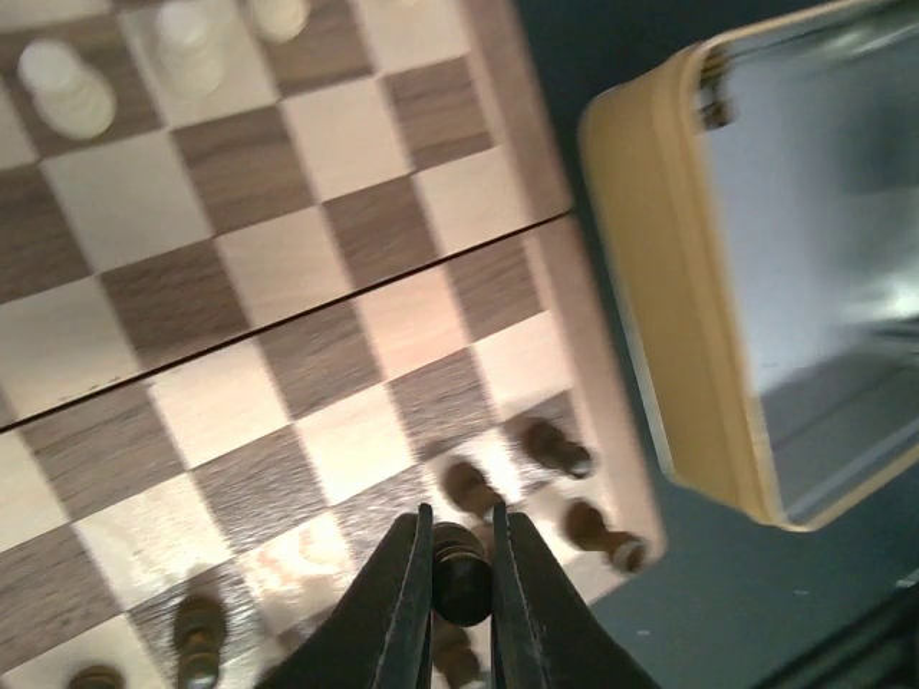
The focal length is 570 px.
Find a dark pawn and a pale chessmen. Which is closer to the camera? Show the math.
Dark pawn: at (585, 527), depth: about 20.2 cm
Pale chessmen: at (72, 96), depth: about 12.2 cm
Comparison: 12.2 < 20.2
Closer: pale chessmen
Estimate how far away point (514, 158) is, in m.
0.185
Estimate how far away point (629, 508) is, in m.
0.219
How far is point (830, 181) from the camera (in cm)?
27.6
